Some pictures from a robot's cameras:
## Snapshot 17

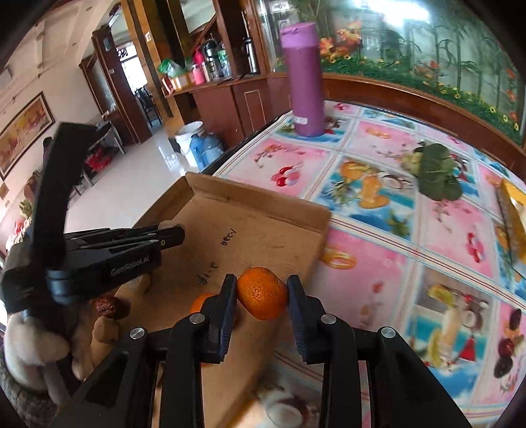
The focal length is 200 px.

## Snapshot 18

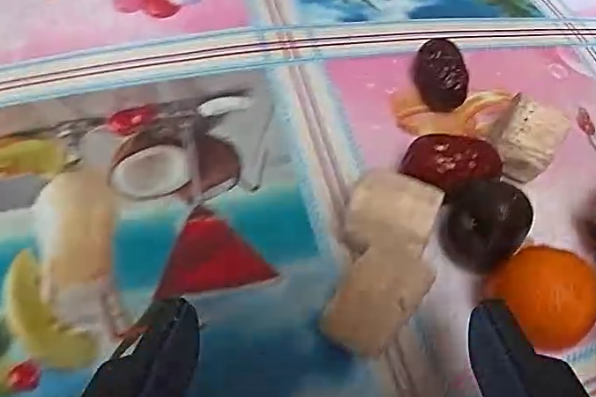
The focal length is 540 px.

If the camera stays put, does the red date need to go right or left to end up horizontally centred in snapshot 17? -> right
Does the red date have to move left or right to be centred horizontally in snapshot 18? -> left
